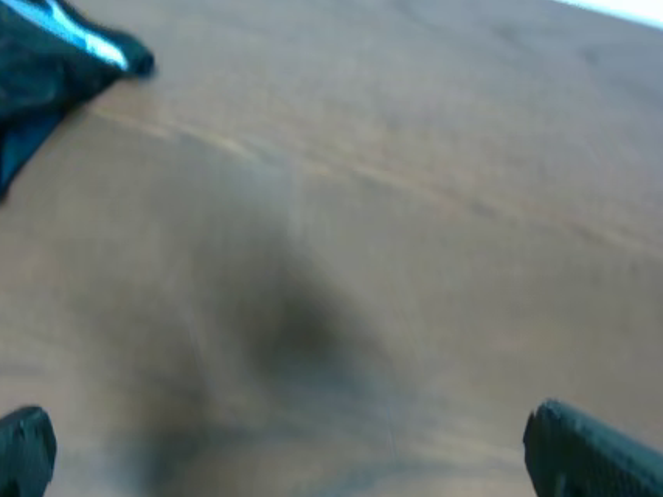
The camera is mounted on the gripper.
| lens-to-spot at pixel (649, 205) distance (centimeters) | 43 |
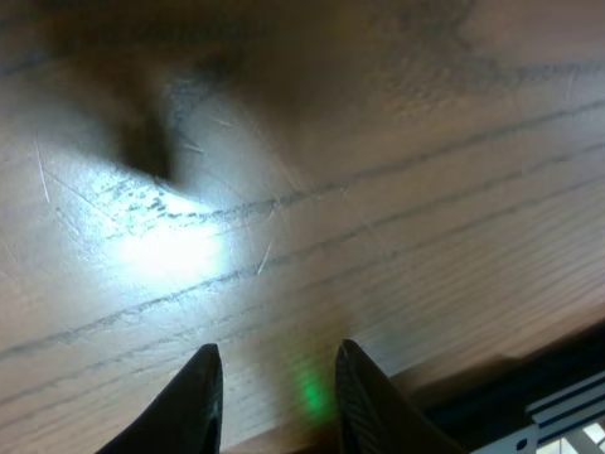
| lens-to-spot at pixel (359, 269) distance (centimeters) | 15 |
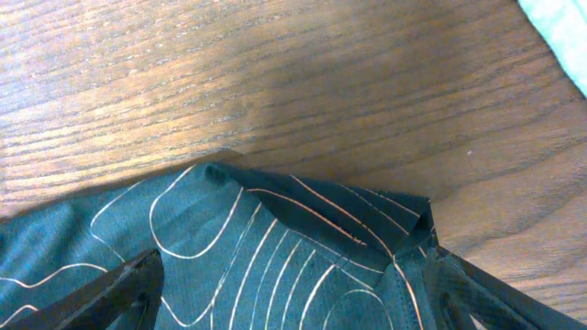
| lens-to-spot at pixel (383, 204) distance (centimeters) | 13 |
